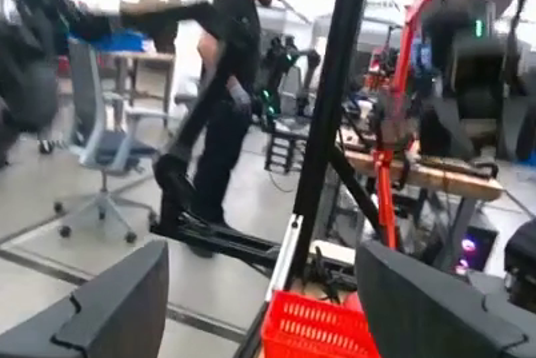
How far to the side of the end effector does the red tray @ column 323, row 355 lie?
3.6 inches to the right
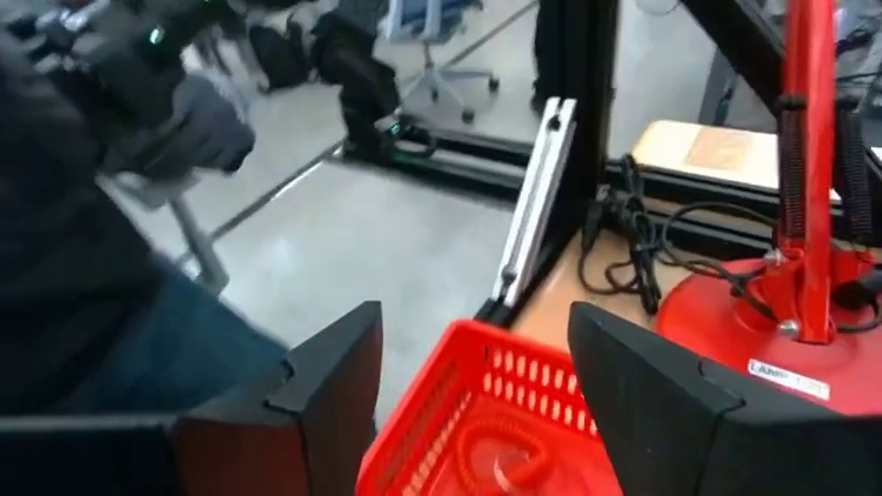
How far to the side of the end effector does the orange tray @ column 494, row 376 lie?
0.8 inches to the right
